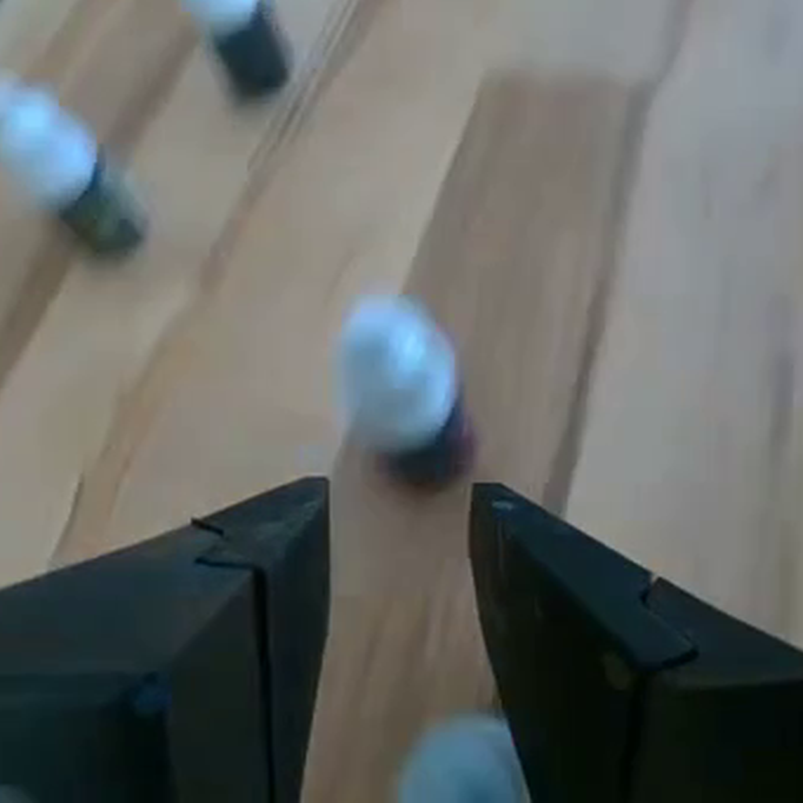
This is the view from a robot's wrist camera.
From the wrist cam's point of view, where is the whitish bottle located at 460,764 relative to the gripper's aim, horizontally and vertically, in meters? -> 0.009 meters right, 0.044 meters down
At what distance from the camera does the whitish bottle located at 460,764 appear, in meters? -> 0.120 meters
